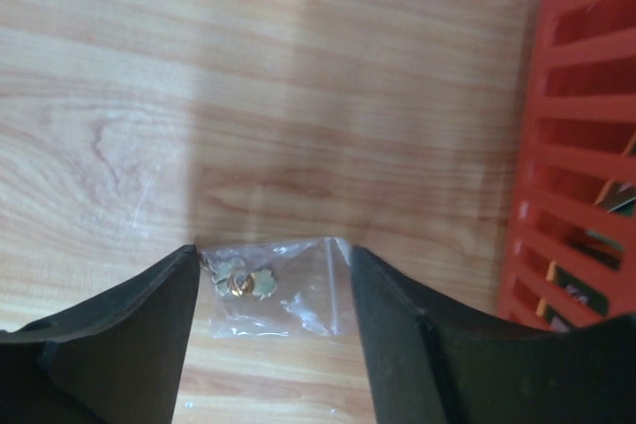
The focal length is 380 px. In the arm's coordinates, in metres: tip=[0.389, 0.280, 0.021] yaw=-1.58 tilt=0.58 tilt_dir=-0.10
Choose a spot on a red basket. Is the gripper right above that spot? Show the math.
Red basket: pixel (551, 199)
Where the gripper would land: (261, 251)
Error right in the image ≈ 0.093 m
Error up in the image ≈ 0.028 m
Image right, in the arm's axes = (cos(yaw), sin(yaw)) = (cos(-1.58), sin(-1.58)) = (-0.009, -1.000)
Image up, in the arm's axes = (-sin(yaw), cos(yaw)) = (1.000, -0.009)
Move = error right · image right + error up · image up = 0.093 · (-0.009, -1.000) + 0.028 · (1.000, -0.009) = (0.027, -0.093) m
Goal = tip + move = (0.389, 0.280) + (0.027, -0.093) = (0.416, 0.187) m
Length of the move = √(0.027² + (-0.093)²) = 0.097 m
Lined up (within 0.02 m)? 0.097 ≥ 0.02, so no
